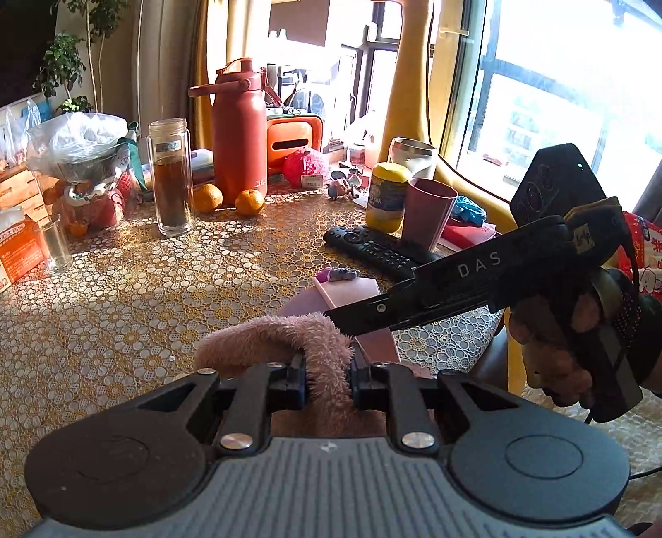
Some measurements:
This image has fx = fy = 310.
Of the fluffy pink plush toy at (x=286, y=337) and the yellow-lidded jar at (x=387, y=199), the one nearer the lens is the fluffy pink plush toy.
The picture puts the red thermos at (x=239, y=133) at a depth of 473 millimetres.
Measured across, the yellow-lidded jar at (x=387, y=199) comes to 58 millimetres.
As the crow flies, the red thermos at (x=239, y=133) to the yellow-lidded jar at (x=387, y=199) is 273 millimetres.
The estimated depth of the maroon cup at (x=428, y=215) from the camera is 429 millimetres.
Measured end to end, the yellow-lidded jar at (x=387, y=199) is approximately 112 millimetres.
